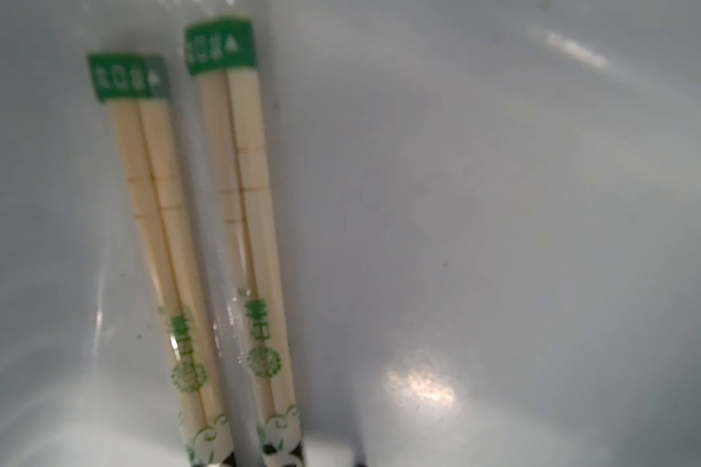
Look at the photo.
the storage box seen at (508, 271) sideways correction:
right 4.0 centimetres
